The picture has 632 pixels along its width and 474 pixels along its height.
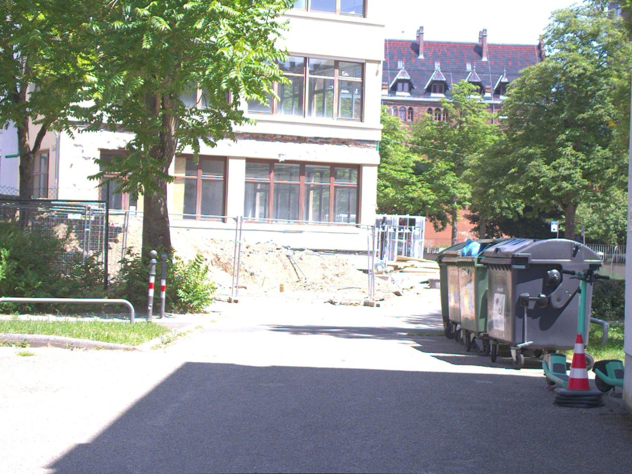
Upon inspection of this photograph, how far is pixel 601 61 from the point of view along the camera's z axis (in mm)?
62213

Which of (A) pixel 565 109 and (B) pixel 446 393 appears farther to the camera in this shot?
(A) pixel 565 109

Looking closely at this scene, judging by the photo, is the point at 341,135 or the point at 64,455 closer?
the point at 64,455

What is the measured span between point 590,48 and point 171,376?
54.0 m

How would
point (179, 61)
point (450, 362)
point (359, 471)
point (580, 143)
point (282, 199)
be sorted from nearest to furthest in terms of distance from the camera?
point (359, 471) < point (450, 362) < point (179, 61) < point (282, 199) < point (580, 143)

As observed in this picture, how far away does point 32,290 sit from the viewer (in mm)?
21939

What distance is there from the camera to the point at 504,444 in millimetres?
9577

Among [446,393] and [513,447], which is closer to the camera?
[513,447]

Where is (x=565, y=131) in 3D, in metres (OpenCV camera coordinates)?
(12.03, -5.06, 65.33)

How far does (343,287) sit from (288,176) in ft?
47.0

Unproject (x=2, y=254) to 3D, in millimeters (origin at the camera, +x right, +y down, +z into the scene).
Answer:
(-5111, 290, 21966)

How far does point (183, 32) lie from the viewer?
2164cm

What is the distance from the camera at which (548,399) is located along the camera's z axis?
40.2 feet

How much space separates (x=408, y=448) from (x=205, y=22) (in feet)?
41.0

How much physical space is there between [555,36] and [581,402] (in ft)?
180

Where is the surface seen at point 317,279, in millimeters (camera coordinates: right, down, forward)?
(49, 1267, 40970)

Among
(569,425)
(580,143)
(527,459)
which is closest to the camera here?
(527,459)

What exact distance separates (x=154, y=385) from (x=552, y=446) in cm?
422

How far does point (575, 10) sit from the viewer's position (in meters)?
65.6

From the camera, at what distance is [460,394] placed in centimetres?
1241

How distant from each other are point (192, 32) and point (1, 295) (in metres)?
5.18

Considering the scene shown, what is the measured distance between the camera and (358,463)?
28.6 feet

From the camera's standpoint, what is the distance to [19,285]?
21.8m
